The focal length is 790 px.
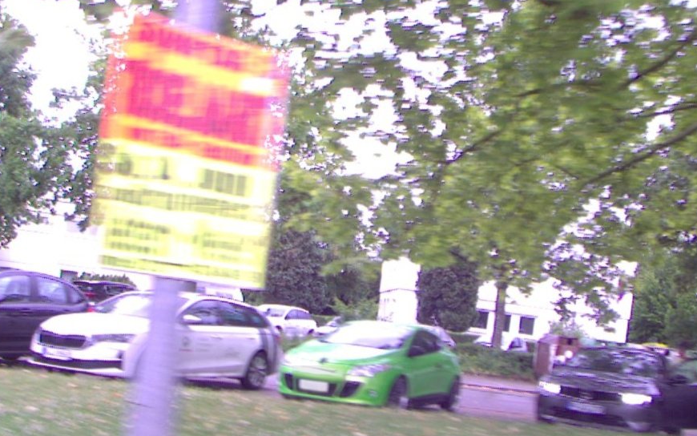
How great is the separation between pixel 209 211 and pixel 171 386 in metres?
0.62

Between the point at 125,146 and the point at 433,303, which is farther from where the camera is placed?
the point at 433,303

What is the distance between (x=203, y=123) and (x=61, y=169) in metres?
22.8

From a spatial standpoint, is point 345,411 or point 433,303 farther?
point 433,303

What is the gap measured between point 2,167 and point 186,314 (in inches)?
961

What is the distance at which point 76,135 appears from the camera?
22.9m

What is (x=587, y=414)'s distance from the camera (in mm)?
11007

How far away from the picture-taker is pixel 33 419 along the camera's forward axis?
627 centimetres

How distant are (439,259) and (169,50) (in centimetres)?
926

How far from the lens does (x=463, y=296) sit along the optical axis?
43225mm

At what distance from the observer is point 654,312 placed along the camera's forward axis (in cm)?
6022

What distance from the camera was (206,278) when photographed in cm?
290

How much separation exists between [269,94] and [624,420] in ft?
30.7

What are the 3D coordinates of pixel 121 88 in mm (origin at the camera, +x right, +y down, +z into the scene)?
(-758, -406, 2735)

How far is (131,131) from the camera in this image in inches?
110

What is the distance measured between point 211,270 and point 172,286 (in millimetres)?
153

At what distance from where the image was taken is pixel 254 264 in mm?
3008

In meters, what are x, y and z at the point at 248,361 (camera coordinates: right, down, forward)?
(-1.64, 2.27, 12.84)

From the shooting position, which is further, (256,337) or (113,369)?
(256,337)

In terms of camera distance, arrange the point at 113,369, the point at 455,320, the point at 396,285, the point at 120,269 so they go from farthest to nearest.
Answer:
the point at 396,285 → the point at 455,320 → the point at 113,369 → the point at 120,269

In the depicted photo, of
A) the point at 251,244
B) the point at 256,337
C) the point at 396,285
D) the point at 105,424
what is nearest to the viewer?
the point at 251,244

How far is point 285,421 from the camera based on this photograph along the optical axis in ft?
23.6

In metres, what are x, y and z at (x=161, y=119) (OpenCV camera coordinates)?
(-0.64, -0.32, 2.81)
